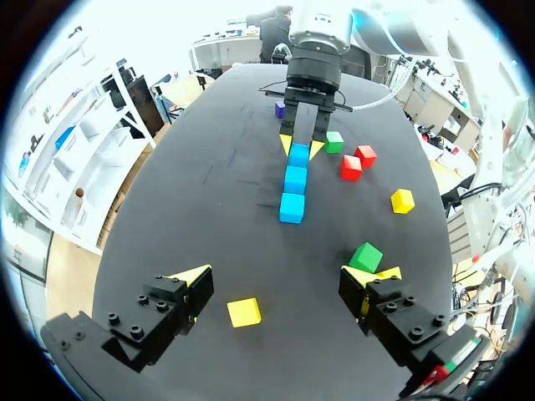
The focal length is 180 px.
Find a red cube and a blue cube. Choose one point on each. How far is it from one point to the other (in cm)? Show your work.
Red cube: at (352, 170), depth ≈ 26.2 cm
Blue cube: at (292, 204), depth ≈ 22.8 cm
Gap in the image plane ≈ 11.5 cm
Depth gap = 26.2 − 22.8 = 3.4 cm
Total distance = √(gap in the image plane² + depth gap²) = √(11.5² + 3.4²) = 12.0 cm
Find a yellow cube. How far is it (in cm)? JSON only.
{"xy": [244, 312], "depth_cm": 16.4}
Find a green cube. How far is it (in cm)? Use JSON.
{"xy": [335, 141], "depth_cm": 28.9}
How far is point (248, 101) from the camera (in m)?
0.41
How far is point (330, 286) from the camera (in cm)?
20.5
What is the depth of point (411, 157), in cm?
32.2
